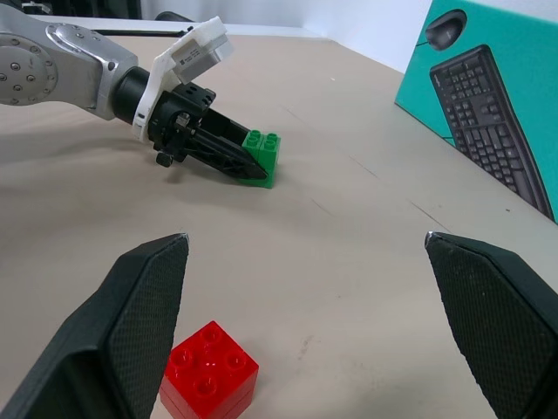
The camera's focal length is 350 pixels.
Is point 461,138 less than 200 millimetres out from the lens? -> No
Given 700 millimetres, is point 533,175 nearer the camera than that? -> Yes
Point 82,195 and point 486,161: which is further from the camera? -> Point 486,161
distance camera point 133,284 -> Approx. 66 millimetres
For this image, is the camera closer to point 336,342 or not, when compared with point 272,135? -> Yes
Tell me the distance between point 272,135 and point 461,138. -> Approx. 283 millimetres
how far apart point 486,161 and point 336,342 -> Approx. 340 millimetres
